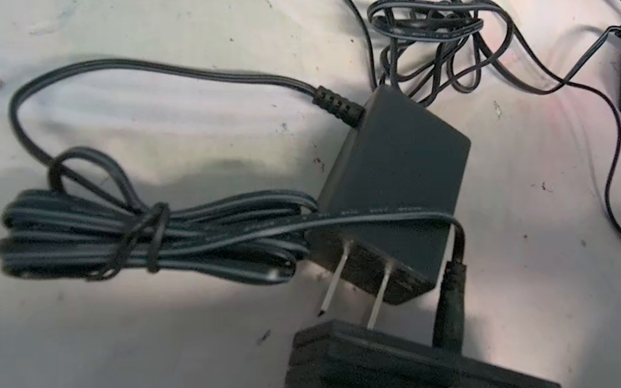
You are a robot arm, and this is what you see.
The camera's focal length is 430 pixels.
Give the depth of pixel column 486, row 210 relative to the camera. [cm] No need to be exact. 16 centimeters
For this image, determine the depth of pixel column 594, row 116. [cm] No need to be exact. 20 centimeters
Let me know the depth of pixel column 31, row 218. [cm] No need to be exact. 10 centimeters
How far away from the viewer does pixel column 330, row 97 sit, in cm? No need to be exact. 14 centimeters
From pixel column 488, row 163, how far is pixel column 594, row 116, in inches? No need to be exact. 3 inches
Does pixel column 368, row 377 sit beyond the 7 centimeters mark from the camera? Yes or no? yes
